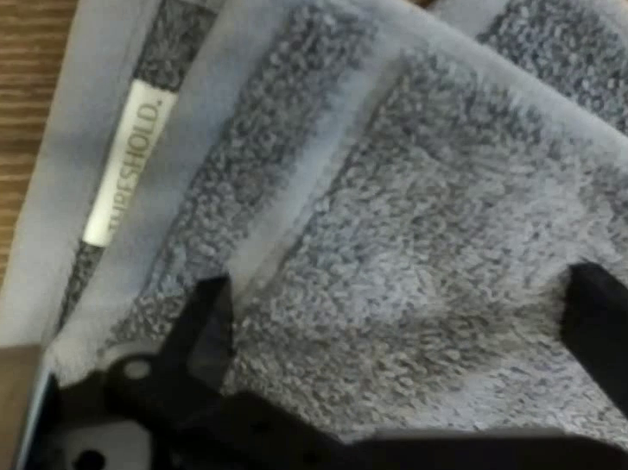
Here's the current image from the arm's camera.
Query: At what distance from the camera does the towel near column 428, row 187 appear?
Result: about 5.9 inches
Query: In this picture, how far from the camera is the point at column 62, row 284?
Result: about 6.1 inches
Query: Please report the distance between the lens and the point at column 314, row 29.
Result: about 5.4 inches
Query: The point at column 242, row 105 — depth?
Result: about 5.6 inches
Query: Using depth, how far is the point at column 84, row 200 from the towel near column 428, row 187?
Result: about 3.2 inches
